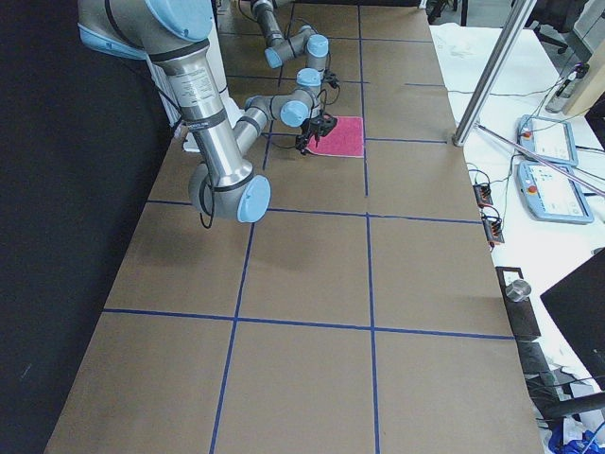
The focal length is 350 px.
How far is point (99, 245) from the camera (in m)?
1.166
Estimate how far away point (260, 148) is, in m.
1.426
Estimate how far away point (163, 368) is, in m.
0.942
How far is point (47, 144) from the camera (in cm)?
86.6
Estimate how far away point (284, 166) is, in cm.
136.9
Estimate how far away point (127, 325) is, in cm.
100.9
